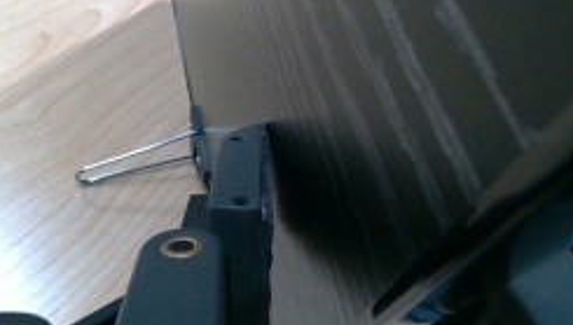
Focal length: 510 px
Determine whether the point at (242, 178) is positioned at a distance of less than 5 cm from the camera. nope
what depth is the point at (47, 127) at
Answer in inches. Depth: 11.1 in.
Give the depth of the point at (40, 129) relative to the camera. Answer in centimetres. Roughly 28.1 cm.
